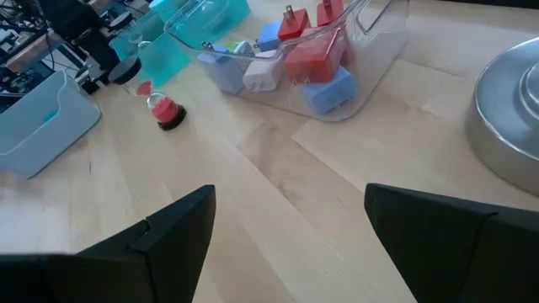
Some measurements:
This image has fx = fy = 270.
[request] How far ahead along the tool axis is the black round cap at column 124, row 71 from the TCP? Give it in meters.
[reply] roughly 0.250 meters
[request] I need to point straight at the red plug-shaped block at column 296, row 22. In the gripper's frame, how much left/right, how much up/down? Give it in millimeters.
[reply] right: 21 millimeters; up: 82 millimeters
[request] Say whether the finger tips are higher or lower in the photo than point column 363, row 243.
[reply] higher
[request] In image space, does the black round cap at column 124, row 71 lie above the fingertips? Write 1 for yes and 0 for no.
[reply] 1
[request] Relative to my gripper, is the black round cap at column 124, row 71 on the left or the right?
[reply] left
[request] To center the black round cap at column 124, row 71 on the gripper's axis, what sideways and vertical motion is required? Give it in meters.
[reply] left: 0.188 meters; up: 0.027 meters
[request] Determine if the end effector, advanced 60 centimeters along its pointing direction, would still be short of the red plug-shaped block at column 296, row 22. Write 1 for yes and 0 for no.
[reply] 0
